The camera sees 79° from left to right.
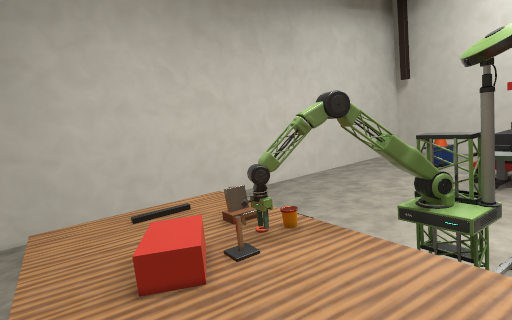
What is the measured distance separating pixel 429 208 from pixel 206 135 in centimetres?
461.8

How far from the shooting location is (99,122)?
4778 millimetres

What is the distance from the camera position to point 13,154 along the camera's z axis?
422.8 centimetres

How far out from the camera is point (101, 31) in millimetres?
4731

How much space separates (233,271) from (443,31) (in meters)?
8.72

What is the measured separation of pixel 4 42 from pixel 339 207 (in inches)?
198.94

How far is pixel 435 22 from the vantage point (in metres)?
7.72

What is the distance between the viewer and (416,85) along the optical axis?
8365 mm

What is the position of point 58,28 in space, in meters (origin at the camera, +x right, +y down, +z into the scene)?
(-2.804, -1.867, 4.433)

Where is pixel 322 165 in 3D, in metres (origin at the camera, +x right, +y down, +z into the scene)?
(1.578, 0.131, 7.412)

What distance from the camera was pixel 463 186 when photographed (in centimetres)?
487.0

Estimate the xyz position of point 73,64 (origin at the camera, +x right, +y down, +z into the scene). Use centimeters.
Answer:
(-266.2, -139.3, 455.4)

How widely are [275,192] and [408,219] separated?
4.23m

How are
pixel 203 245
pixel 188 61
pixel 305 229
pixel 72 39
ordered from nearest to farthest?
pixel 203 245
pixel 305 229
pixel 72 39
pixel 188 61

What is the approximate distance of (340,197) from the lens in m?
5.00

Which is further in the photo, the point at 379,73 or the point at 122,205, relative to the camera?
the point at 379,73

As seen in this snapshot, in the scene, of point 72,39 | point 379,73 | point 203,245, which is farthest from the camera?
point 379,73

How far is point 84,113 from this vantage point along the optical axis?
15.297ft

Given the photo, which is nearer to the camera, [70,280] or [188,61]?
[70,280]

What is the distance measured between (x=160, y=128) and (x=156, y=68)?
0.99 metres

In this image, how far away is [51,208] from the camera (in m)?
4.50

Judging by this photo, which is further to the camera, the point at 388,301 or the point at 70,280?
the point at 70,280

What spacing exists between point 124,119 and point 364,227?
3885 millimetres
